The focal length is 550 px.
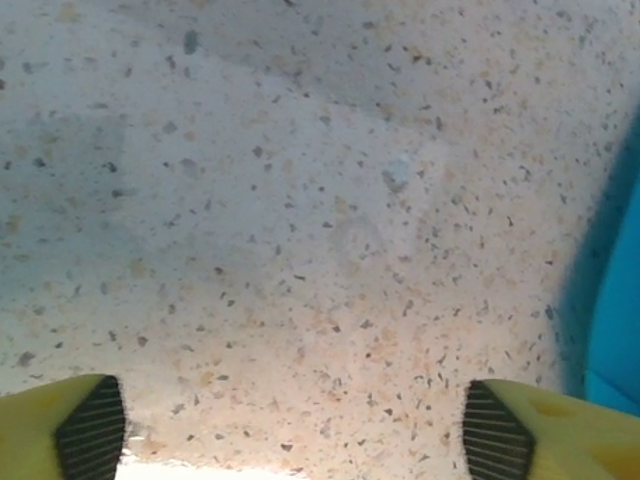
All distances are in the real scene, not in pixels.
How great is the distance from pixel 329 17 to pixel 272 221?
0.053 meters

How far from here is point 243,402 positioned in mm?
137

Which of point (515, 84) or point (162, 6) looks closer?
point (162, 6)

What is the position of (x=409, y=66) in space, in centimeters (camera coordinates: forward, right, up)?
(14.6, 2.4, 4.7)

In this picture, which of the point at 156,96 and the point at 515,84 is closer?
the point at 156,96

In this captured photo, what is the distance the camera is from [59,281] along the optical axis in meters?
0.115

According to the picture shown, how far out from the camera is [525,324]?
0.176 meters

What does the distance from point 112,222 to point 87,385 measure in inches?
1.71

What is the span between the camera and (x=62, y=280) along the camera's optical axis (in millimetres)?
115

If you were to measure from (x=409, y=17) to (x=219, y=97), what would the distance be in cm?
5.8

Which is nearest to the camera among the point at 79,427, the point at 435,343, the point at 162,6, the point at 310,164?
the point at 79,427

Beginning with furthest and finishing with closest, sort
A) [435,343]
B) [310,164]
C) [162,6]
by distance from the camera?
[435,343] > [310,164] > [162,6]

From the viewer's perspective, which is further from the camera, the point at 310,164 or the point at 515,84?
the point at 515,84

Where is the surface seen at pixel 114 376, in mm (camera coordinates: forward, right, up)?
(121, -46, -30)

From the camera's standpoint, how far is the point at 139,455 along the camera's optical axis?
12.7 cm

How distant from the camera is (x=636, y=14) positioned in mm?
182

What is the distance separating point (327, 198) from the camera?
14.0cm

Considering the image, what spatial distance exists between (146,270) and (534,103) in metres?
0.123

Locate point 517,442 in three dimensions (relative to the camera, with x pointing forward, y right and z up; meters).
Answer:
(0.082, 0.028, -0.029)

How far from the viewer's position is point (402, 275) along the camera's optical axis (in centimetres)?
15.3

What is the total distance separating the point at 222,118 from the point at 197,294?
0.137ft

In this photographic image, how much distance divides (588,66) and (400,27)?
72 millimetres

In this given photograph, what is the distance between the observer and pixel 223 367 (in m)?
0.134
